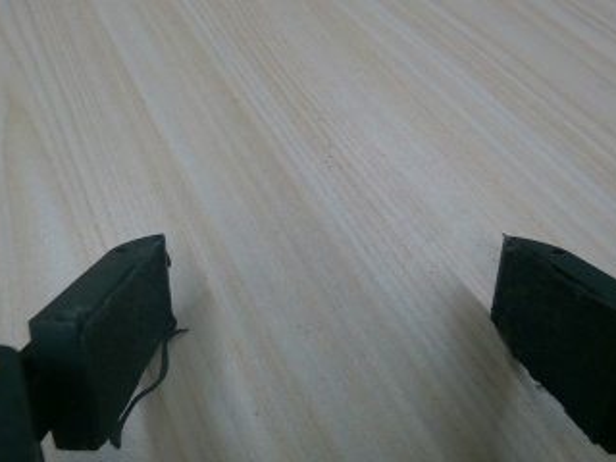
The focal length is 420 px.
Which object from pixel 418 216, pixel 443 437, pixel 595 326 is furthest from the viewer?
pixel 418 216

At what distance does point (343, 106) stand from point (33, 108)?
4.10 inches

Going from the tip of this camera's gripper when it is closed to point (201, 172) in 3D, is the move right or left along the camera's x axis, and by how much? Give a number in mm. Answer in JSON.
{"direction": "left", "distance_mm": 37}

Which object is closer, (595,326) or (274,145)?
(595,326)

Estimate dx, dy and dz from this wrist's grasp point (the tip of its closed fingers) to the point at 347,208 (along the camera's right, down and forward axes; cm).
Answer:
(0.6, -1.3, 0.8)

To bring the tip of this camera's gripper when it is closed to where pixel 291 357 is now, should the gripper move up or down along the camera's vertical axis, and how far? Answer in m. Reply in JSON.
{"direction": "down", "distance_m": 0.024}

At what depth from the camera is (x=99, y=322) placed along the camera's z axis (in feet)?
0.201

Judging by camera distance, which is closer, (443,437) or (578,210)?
(443,437)

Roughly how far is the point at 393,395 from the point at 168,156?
3.66 inches

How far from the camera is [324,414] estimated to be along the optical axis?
94mm

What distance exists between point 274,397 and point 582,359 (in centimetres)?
6.1

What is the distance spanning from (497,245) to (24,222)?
0.436 feet

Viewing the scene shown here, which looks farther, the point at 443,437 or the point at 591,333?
the point at 443,437

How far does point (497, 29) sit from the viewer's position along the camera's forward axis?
6.36 inches

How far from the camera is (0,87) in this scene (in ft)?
0.463

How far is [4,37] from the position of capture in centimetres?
15.4

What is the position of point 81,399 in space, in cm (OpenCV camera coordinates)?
(-3.3, 2.5, 6.0)

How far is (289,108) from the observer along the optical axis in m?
0.139

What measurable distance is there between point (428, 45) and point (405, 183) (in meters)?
0.065

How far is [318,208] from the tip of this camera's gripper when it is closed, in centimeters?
1.5

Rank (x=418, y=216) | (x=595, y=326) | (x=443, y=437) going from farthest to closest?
(x=418, y=216)
(x=443, y=437)
(x=595, y=326)

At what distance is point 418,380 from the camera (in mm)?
98

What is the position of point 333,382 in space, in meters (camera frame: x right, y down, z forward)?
(0.006, 0.035, 0.098)

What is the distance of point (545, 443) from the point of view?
0.093 meters

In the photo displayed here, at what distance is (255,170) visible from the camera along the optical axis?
12.7 cm

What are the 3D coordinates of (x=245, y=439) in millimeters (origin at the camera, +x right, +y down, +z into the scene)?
(-14, 46, 91)
